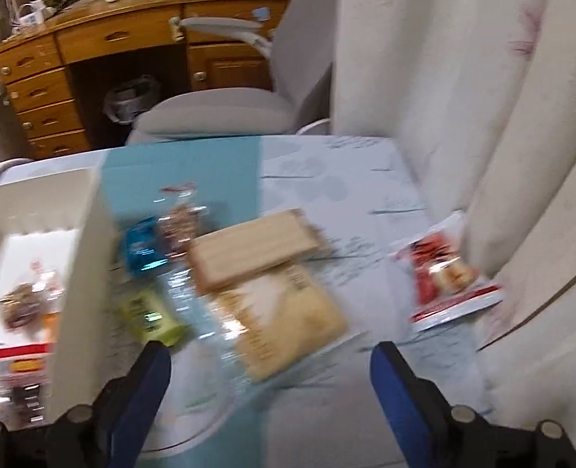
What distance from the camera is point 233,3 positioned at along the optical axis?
2.921ft

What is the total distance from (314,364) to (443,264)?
0.491 feet

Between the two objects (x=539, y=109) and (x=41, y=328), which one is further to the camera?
(x=41, y=328)

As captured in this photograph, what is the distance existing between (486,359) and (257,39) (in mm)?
929

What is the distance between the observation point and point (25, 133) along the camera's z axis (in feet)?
3.85

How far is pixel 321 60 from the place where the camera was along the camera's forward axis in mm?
519

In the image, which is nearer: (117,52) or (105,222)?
(105,222)

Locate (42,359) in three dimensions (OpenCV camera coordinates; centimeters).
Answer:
(-20.9, 10.4, 21.8)

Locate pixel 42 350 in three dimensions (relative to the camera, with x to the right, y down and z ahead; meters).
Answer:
(-0.212, 0.098, 0.224)

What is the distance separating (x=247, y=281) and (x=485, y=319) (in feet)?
0.78

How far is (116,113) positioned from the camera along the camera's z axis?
1336mm

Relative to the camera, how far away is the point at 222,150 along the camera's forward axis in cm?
45.0

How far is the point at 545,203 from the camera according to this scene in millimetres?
206

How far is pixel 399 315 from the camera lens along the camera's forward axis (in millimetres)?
318

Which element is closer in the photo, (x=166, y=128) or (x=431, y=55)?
(x=431, y=55)

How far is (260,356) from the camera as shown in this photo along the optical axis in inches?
10.11

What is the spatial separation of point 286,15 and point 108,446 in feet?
3.07

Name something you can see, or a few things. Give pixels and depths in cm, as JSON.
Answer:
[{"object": "cream curtain", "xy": [545, 125], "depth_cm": 18.2}, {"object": "tan cracker pack", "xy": [253, 243], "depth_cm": 31.0}, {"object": "green pack", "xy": [151, 318], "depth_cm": 28.2}, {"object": "table", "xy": [324, 456], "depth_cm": 23.4}, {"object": "snack packet", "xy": [291, 318], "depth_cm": 28.1}, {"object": "red-and-white pack", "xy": [446, 276], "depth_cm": 28.7}]
